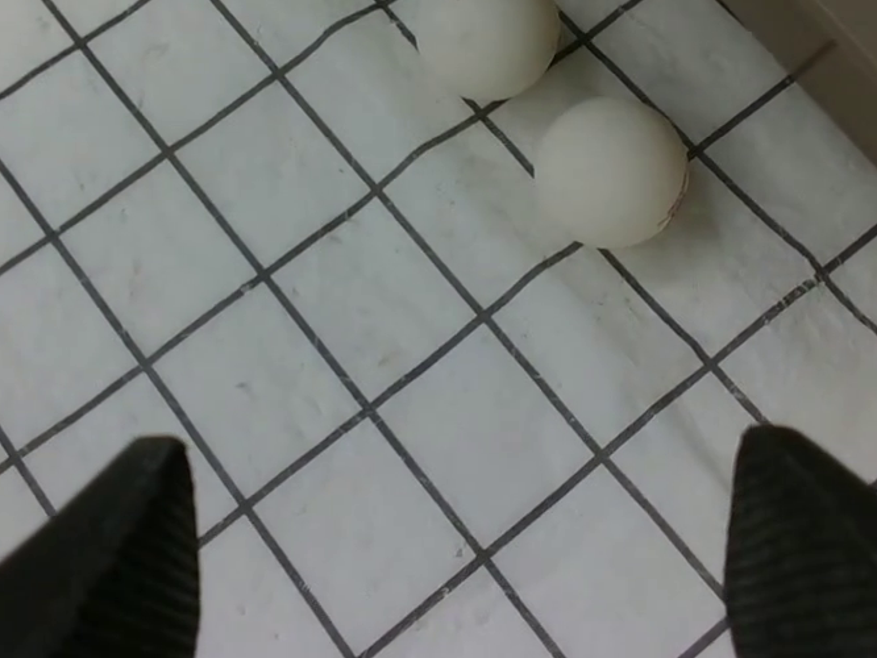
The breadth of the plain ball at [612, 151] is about 3.9 cm.
